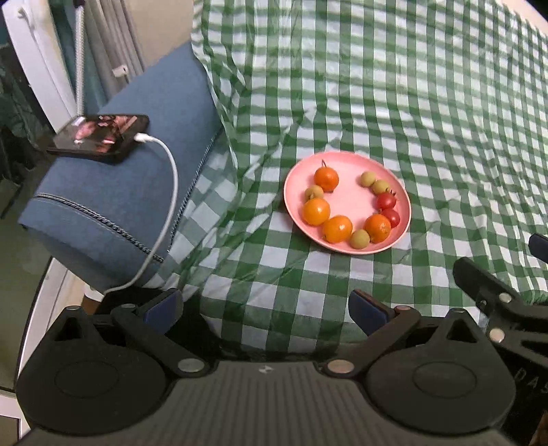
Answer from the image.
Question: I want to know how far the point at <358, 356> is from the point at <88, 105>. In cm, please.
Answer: Approx. 89.7 cm

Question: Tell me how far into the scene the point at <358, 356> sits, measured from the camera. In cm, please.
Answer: Approx. 6.2 cm

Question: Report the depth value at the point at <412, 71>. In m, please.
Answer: Approx. 0.482 m

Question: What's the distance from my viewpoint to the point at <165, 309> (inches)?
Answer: Approx. 4.4 in

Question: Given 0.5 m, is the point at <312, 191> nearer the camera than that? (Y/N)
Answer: Y

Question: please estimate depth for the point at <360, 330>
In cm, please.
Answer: Approx. 27.5 cm

